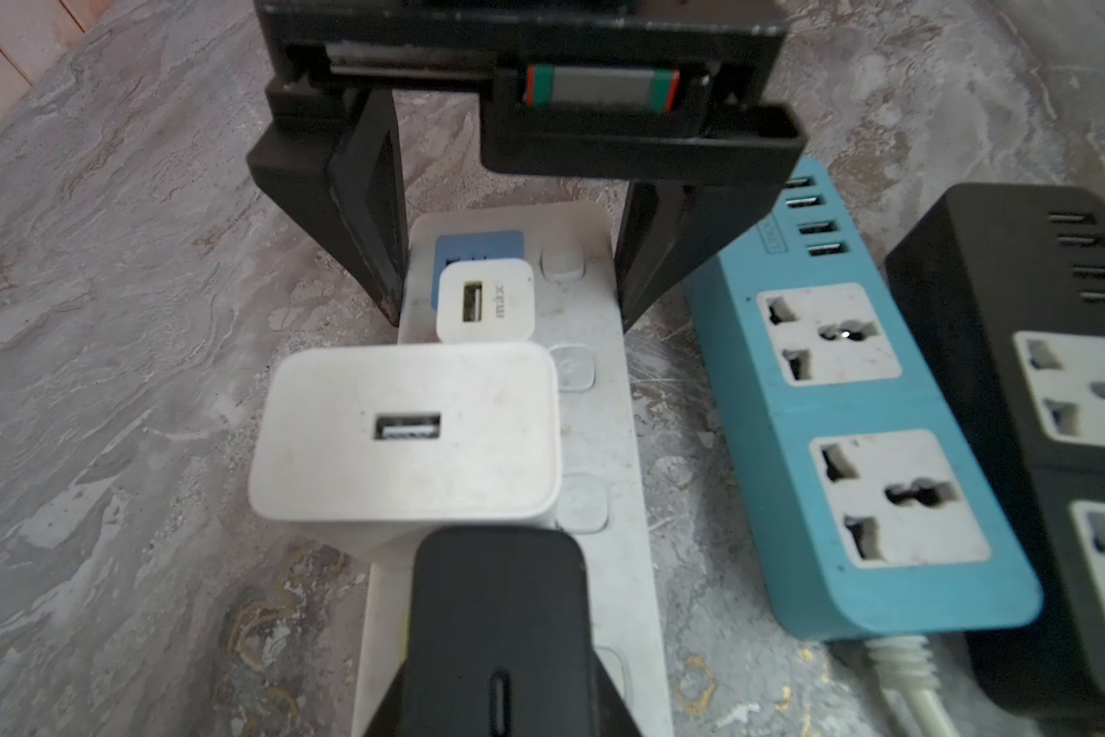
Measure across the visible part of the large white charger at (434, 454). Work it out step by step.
True span ≈ 5.1 cm
Edge pixels: (254, 460), (560, 450)
Span in pixels = √((560 − 254)² + (460 − 450)²) = 306 px
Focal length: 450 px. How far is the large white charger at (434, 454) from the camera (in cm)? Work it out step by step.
Distance from the camera = focal length × true span / span in pixels = 450 × 5.1 / 306 = 7.5 cm
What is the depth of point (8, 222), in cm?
25.6
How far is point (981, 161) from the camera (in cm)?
20.5
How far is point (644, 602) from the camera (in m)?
0.112
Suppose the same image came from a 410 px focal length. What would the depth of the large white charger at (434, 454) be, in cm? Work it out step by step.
Distance from the camera = focal length × true span / span in pixels = 410 × 5.1 / 306 = 6.8 cm
